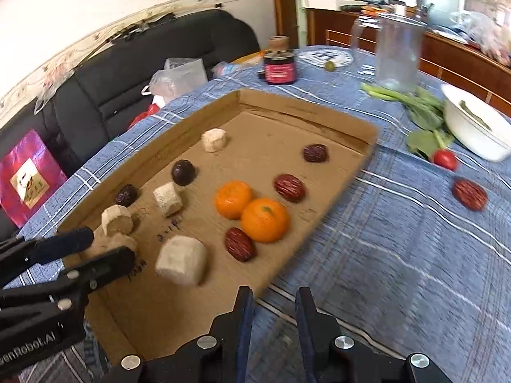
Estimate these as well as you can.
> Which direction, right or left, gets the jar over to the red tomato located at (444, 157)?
right
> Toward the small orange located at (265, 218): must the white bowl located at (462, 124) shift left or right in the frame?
left
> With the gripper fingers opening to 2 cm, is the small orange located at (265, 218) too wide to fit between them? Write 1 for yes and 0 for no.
1
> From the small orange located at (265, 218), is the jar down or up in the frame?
up
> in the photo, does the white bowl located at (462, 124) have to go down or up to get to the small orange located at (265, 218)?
down
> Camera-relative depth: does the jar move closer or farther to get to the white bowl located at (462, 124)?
closer
